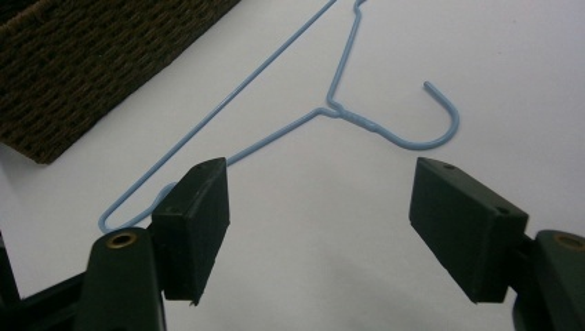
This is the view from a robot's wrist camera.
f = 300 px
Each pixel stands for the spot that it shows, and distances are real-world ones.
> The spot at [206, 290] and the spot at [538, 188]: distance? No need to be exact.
approx. 21 cm
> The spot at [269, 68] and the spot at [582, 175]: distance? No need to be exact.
approx. 26 cm
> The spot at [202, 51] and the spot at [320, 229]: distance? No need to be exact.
approx. 29 cm
